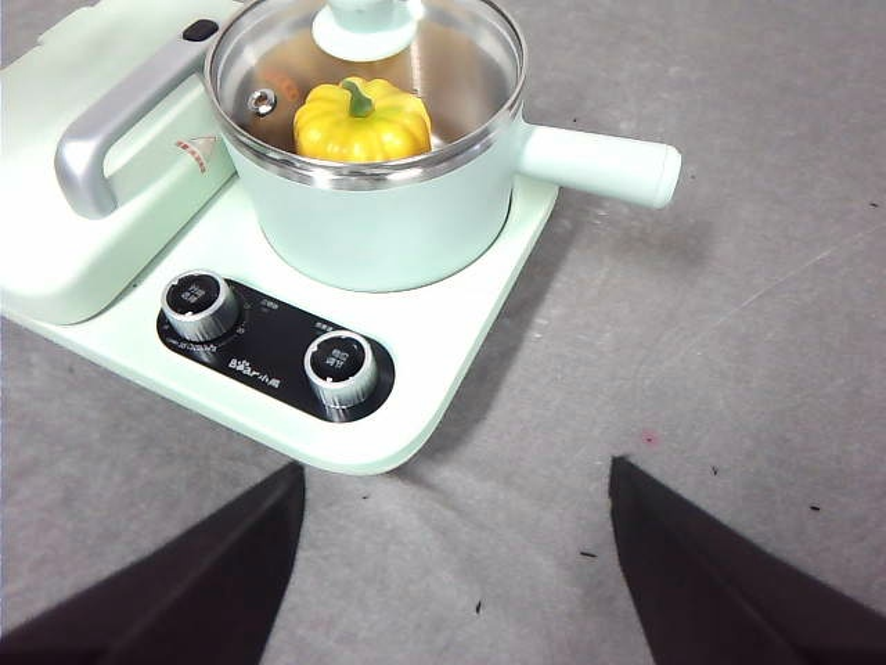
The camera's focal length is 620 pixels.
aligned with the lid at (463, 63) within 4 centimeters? No
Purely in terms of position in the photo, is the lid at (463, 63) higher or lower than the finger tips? Higher
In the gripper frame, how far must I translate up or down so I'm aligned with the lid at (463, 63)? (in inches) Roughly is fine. Up: 3 inches
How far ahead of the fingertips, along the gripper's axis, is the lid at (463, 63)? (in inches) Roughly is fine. 11 inches
